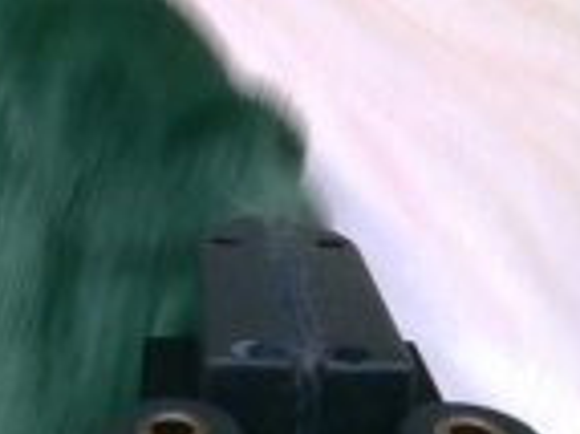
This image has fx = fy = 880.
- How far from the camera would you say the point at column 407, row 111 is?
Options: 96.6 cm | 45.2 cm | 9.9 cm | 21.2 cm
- 21.2 cm
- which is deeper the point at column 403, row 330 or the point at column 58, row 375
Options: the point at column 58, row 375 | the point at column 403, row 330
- the point at column 403, row 330
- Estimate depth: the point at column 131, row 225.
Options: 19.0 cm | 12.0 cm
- 12.0 cm
